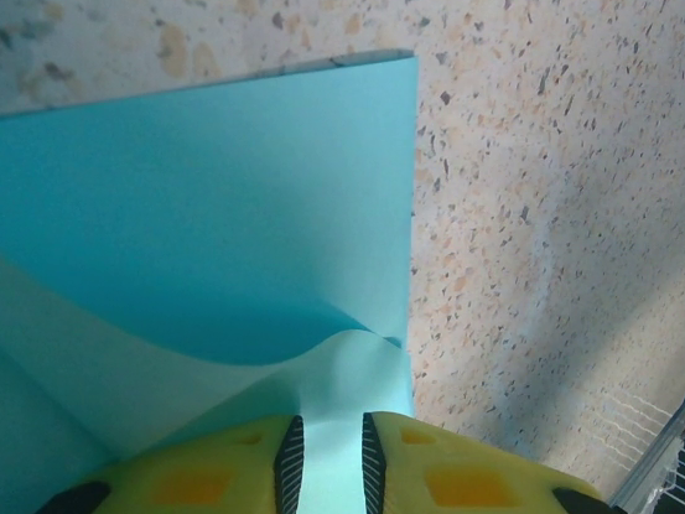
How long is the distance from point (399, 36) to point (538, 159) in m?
0.06

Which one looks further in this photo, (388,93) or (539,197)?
(539,197)

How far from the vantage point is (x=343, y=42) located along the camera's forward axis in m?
0.07

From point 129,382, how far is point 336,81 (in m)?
0.05

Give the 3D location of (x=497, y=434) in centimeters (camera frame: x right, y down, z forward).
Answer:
(5.4, 6.2, 17.0)

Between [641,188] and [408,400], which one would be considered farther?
[641,188]

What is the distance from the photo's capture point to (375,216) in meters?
0.09

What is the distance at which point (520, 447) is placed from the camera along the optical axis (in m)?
0.19

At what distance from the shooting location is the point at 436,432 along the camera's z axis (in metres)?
0.08

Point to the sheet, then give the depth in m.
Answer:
[174, 195], 0.060 m

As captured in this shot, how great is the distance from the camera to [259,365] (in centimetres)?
8.1

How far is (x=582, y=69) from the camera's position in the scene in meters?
0.12

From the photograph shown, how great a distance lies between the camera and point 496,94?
0.327 feet

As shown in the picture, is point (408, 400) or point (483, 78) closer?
point (483, 78)

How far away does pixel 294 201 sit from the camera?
7.4 centimetres

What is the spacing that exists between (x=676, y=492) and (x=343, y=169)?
0.73 m

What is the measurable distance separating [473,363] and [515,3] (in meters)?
0.09

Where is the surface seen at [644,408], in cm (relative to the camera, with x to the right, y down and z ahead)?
(21.6, 10.8, 35.1)
